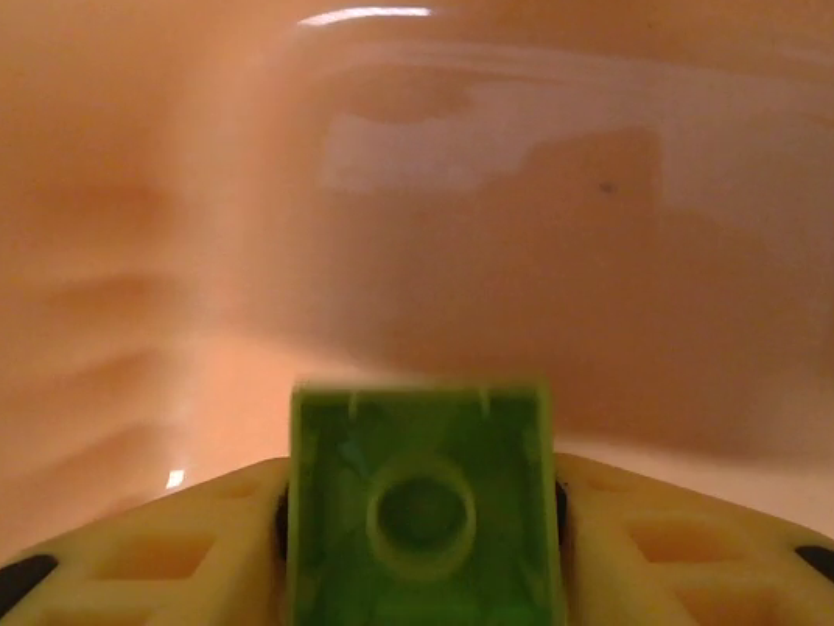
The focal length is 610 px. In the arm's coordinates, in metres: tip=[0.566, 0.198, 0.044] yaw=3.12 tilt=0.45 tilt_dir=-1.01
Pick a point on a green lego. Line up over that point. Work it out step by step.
Green lego: at (425, 524)
Where the gripper would land: (421, 483)
Gap right in the image ≈ 0.005 m
Gap up in the image ≈ 0.004 m
Image right, in the arm's axes = (cos(yaw), sin(yaw)) = (cos(3.12), sin(3.12)) = (-1.000, 0.022)
Image up, in the arm's axes = (-sin(yaw), cos(yaw)) = (-0.022, -1.000)
Move = gap right × image right + gap up × image up = 0.005 × (-1.000, 0.022) + 0.004 × (-0.022, -1.000) = (-0.005, -0.004) m
Goal = tip + move = (0.566, 0.198) + (-0.005, -0.004) = (0.561, 0.194) m
Length of the move = √((-0.005)² + (-0.004)²) = 0.006 m
Lined up before moving (within 0.02 m)? 0.006 < 0.02, so yes
